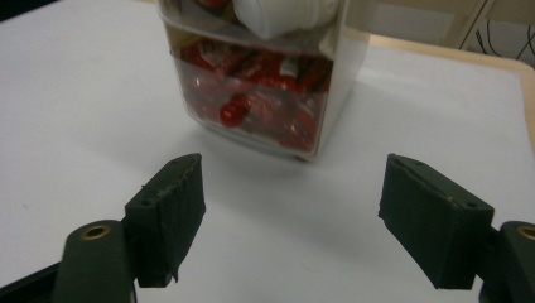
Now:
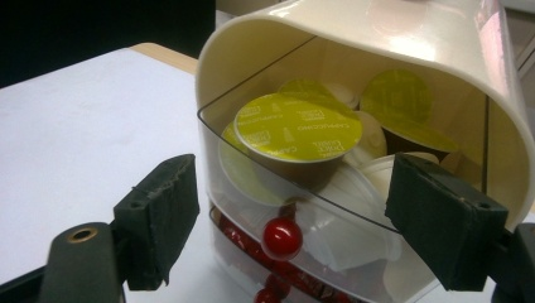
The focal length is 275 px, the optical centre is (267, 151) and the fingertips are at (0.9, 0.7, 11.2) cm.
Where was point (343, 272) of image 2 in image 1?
[278, 38]
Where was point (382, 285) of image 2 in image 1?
[318, 50]
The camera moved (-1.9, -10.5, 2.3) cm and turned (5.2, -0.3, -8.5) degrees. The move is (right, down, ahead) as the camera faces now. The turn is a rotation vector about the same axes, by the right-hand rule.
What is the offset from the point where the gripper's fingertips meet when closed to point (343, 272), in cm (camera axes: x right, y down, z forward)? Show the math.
In image 1: (278, 38)
Lens distortion: small
Corrected for the turn = (278, 38) rotated by (-5.2, 0.3, 8.5) degrees = (293, 69)
Parallax in y = 69 - 272 = -203 px
Pixels from centre = 69 - 151 = -82 px
Depth = (focal length · move down - pixels from centre · move ahead) / parallax = (275 · (-10.5) - (-82) · 2.3) / (-203) = (-2887.5 - (-188.6)) / (-203) = -2698.9 / (-203) = 13.3 cm
Right of the camera = (x - centre x) · depth / focal length = (343 - 267) · 13.3 / 275 = 3.7 cm
Down from the camera = (y - centre y) · depth / focal length = (272 - 151) · 13.3 / 275 = 5.9 cm
Offset = (right, down, depth) - fingertips = (3.7, 5.9, 13.3) - (0.9, 0.7, 11.2) = (2.8, 5.2, 2.1) cm
Between the fingers? no
